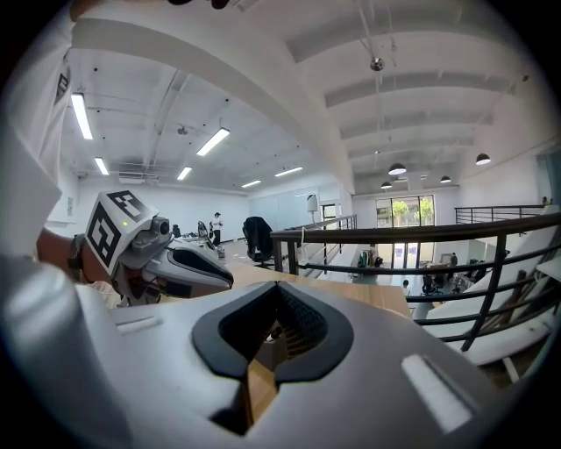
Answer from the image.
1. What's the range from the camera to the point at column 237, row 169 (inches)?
About 214.9 inches.
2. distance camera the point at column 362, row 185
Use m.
About 5.450 metres from the camera.
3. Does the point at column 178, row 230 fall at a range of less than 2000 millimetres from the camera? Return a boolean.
false
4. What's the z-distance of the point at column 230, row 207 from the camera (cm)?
The camera is 595.8 centimetres from the point at column 230, row 207.
